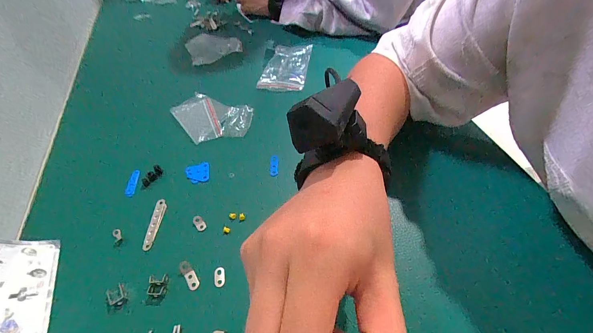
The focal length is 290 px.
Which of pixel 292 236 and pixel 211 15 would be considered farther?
pixel 211 15

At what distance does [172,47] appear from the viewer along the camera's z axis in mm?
773

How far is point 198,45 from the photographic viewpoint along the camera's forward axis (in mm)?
554

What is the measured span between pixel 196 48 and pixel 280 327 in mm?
564

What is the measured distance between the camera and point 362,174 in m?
0.187

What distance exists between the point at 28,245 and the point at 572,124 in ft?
1.800

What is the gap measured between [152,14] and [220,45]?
31.3 cm

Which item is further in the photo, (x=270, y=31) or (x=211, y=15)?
(x=211, y=15)

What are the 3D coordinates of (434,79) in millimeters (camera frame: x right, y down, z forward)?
(151, -95, 315)

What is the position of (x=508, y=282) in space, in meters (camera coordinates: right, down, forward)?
(0.220, 0.120, 0.299)

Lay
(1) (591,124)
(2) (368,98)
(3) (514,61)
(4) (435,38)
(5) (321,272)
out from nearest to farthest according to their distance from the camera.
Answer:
(5) (321,272) → (1) (591,124) → (3) (514,61) → (4) (435,38) → (2) (368,98)

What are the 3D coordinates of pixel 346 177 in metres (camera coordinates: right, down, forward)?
(0.031, 0.007, 0.181)

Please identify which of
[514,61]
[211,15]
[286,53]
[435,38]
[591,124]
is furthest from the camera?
[211,15]

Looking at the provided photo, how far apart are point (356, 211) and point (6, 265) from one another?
0.368 m

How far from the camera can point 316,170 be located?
207mm

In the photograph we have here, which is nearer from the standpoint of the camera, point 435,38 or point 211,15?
point 435,38

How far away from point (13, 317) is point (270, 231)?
1.015ft

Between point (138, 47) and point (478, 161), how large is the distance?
0.874 m

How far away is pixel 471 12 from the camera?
264 millimetres

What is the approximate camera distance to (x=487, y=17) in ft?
0.837

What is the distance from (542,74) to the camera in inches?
10.15

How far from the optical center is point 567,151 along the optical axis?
0.831ft

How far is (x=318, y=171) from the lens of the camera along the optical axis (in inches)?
8.05
